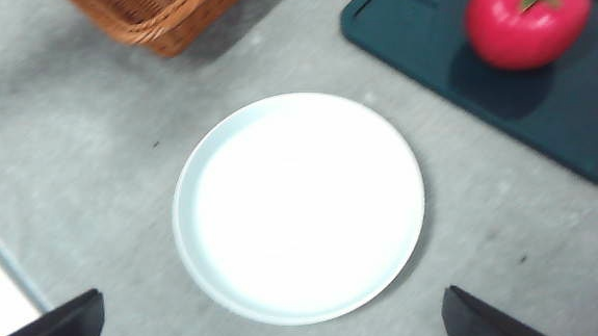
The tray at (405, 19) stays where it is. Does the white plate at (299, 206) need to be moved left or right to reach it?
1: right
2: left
1
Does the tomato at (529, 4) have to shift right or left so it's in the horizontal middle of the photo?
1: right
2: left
2
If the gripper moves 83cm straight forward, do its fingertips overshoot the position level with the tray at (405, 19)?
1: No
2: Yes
2
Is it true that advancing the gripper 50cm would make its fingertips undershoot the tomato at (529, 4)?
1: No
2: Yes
1
